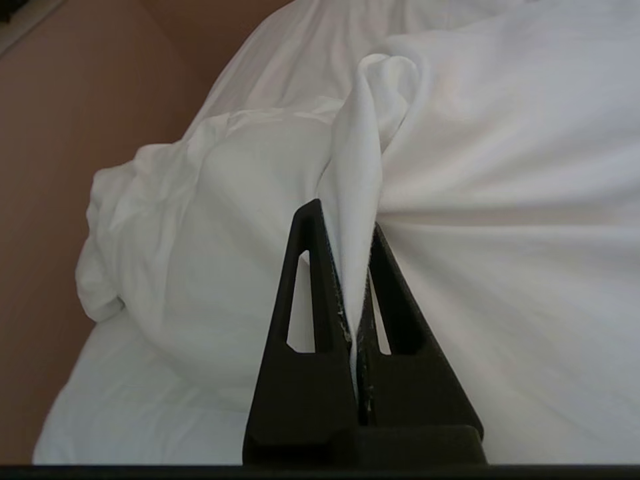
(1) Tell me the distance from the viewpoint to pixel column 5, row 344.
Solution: 1.48 m
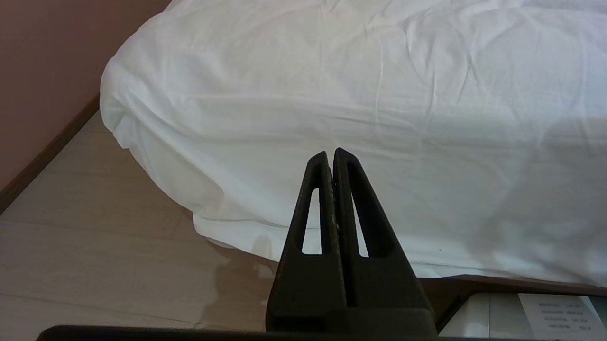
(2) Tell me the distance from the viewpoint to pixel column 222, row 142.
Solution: 0.38 m
